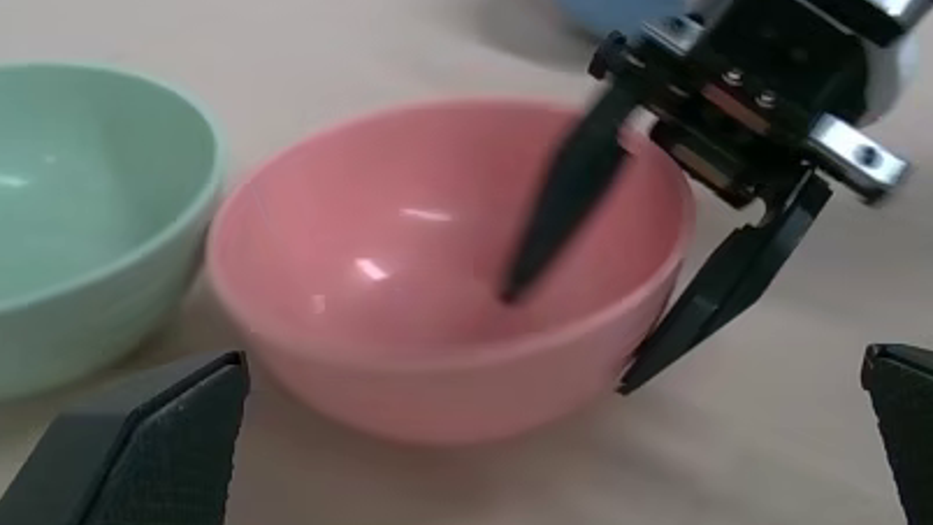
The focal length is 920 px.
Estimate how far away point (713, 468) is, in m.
0.250
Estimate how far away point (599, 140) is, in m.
0.237
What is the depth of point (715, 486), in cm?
24.5
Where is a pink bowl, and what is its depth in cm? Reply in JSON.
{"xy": [358, 259], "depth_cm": 29.7}
